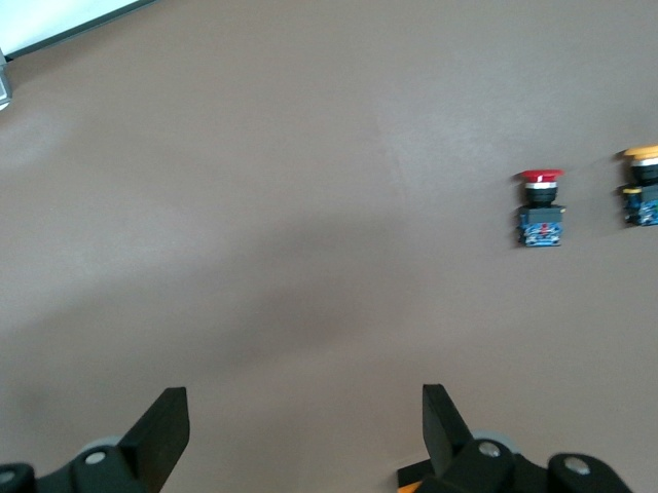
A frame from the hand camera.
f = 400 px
If this image were projected onto a thin translucent screen, which side of the yellow-capped button at (x=640, y=195) would the red-capped button at (x=538, y=207) seem to be on, right or left, to someone standing behind the screen?
right

From the camera's own point of view, is the red-capped button at (x=538, y=207) toward its left or right?
right

Looking at a transparency of this image from the side where it reads correctly, is the yellow-capped button at (x=640, y=195) to the left or right?
right

